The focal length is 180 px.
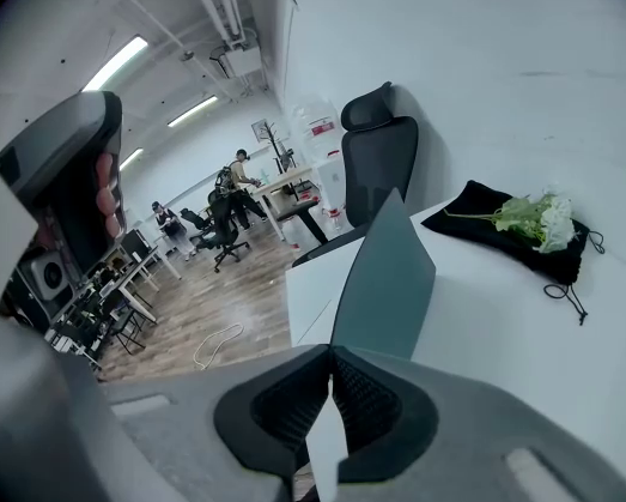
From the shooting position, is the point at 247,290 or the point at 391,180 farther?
the point at 247,290

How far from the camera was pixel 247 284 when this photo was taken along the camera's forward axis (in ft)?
6.62

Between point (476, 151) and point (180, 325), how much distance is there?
2.90m

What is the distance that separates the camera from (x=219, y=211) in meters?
2.36

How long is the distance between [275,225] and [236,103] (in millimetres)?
4129

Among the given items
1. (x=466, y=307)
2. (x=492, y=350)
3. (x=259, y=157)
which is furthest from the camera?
(x=259, y=157)

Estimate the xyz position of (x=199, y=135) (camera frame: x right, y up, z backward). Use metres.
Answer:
(-3.153, 3.122, -4.151)

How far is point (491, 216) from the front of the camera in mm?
268

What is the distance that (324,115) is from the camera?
1189mm

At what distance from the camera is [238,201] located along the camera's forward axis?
3.23 metres

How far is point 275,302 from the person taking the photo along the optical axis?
1.57 m

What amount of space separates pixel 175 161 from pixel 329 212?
18.052 ft

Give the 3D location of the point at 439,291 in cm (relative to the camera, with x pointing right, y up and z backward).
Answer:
(19.0, -6.1, -23.0)

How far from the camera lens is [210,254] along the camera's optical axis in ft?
11.66

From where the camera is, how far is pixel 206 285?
247.2 centimetres

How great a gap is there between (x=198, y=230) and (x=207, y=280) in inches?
91.15

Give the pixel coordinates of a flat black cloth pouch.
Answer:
(517,247)

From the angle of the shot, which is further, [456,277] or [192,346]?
[192,346]
